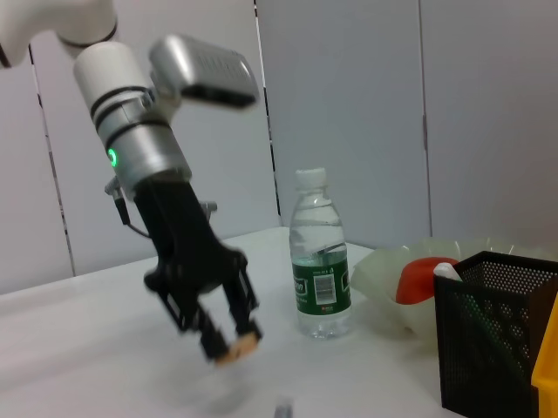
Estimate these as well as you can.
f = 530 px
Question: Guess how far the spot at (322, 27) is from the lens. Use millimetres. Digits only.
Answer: 862

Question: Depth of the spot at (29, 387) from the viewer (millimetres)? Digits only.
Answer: 527

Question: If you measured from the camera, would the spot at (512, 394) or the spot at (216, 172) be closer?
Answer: spot at (512, 394)

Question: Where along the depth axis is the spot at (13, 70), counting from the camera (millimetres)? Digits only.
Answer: 836

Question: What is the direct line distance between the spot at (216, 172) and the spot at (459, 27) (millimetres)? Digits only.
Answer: 530

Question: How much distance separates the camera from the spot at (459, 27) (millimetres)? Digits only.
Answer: 647

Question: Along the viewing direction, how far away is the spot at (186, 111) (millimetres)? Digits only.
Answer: 976

